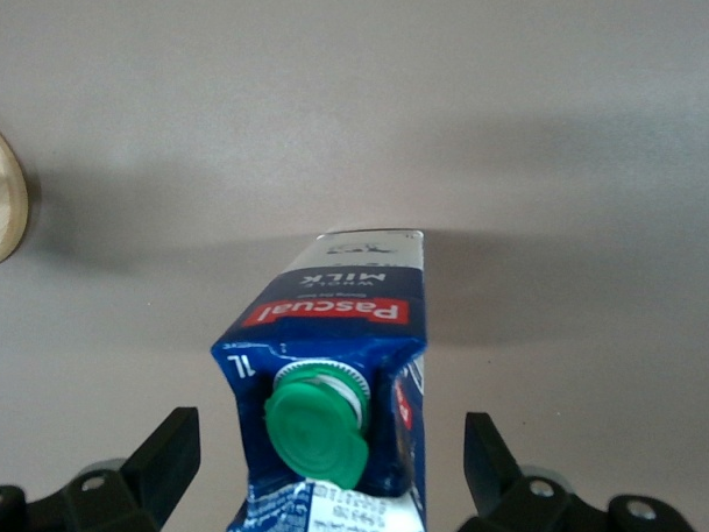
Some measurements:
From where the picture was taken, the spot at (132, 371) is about 0.374 meters away.
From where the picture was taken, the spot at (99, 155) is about 0.331 meters away.
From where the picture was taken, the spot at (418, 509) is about 0.138 meters away.
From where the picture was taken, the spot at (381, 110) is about 0.300 meters away.
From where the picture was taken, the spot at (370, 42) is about 0.290 meters away.
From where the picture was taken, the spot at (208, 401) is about 0.372 meters away.
